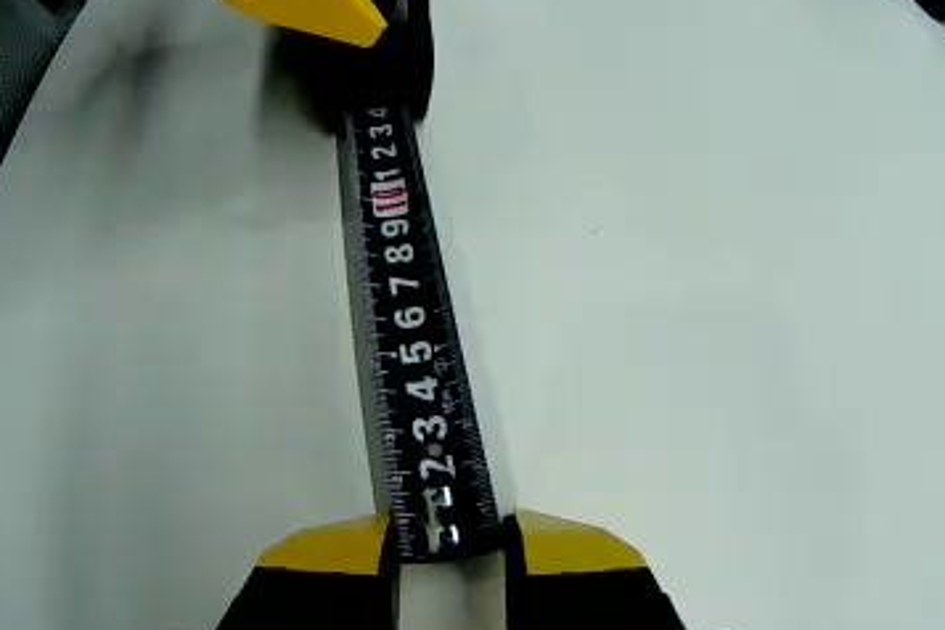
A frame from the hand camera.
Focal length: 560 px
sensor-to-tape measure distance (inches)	5.0
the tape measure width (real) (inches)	1.0
